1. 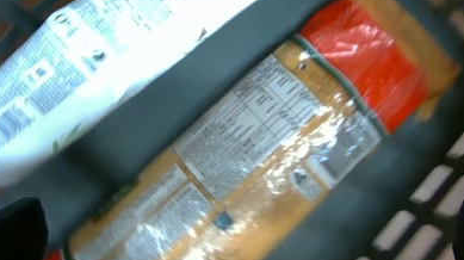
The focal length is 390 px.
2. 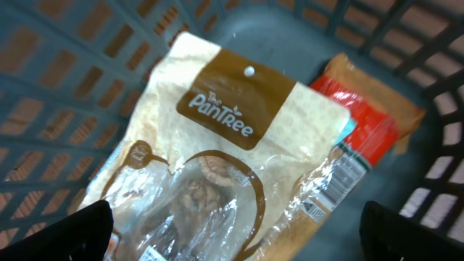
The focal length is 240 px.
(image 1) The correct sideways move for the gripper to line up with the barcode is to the left.
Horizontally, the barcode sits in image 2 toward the right.
